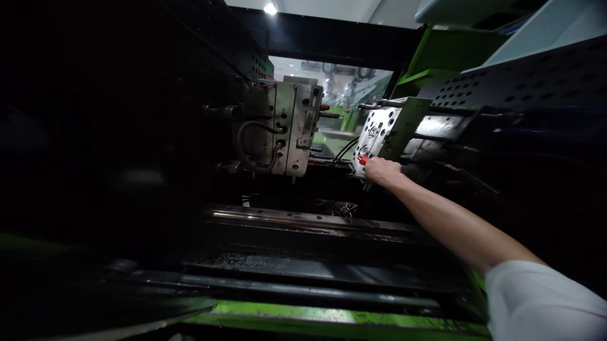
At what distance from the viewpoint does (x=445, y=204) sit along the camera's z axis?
0.254 meters

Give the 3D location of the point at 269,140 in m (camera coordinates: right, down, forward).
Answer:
(-0.096, -0.127, 0.456)

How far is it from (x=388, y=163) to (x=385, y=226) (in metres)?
0.225

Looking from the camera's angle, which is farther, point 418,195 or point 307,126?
point 307,126

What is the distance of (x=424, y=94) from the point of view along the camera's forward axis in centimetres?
69.4

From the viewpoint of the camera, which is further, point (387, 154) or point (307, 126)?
point (387, 154)

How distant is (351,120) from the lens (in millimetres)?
2696

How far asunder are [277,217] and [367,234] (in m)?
0.251

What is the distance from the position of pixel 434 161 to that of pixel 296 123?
1.546 ft

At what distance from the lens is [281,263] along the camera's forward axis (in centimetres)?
41.7

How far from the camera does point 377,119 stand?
1.675ft

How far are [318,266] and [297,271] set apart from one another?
6.0 cm

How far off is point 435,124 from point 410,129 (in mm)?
171

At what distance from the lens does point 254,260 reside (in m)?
0.417

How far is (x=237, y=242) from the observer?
43.3 centimetres

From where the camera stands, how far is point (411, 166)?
1.926 ft

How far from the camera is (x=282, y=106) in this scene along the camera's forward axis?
396 mm

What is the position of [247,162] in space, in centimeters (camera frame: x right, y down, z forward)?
(-15.5, -3.5, 42.8)

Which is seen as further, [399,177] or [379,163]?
[379,163]

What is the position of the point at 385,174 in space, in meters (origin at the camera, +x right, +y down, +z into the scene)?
(0.196, 0.007, 0.343)

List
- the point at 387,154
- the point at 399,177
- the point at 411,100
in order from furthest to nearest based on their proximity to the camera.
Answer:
the point at 387,154, the point at 411,100, the point at 399,177

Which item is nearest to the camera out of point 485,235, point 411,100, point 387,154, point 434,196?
point 485,235

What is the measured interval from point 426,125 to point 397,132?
0.751 ft
